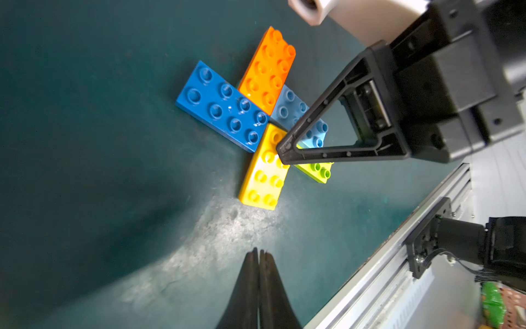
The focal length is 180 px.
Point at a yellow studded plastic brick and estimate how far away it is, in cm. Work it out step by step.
Location: (267, 172)
Edges: (255, 206), (281, 129)
Size in pixels = √((281 − 255)² + (206 − 129)²) = 81 px
Real size ≈ 6.4 cm
Depth = focal length × real size ÷ size in pixels = 180 × 6.4 ÷ 81 = 14.2 cm
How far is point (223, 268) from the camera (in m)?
0.146
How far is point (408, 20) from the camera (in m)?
0.103
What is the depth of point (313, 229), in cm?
19.8
